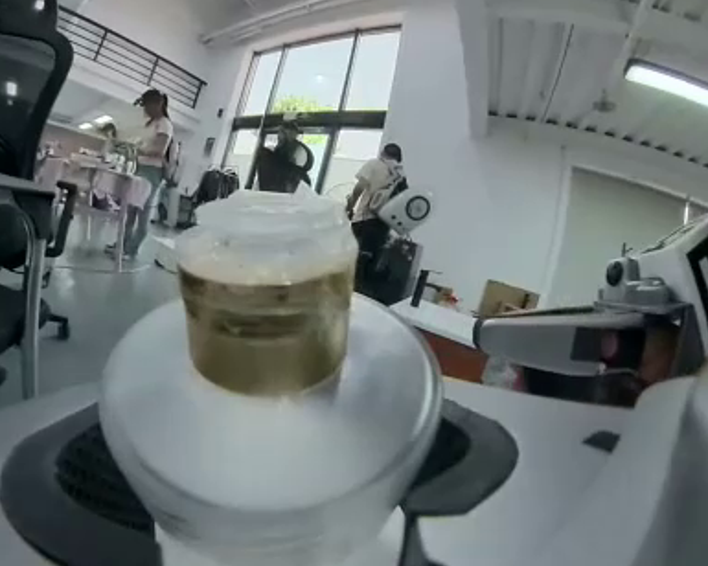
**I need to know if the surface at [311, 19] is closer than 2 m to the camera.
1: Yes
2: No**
2: No

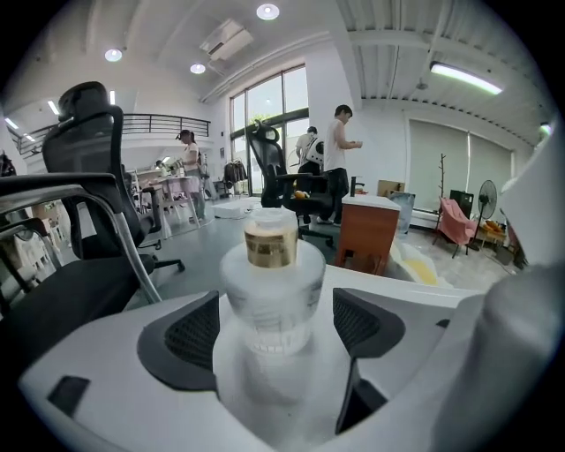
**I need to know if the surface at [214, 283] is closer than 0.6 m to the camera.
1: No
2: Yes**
1: No

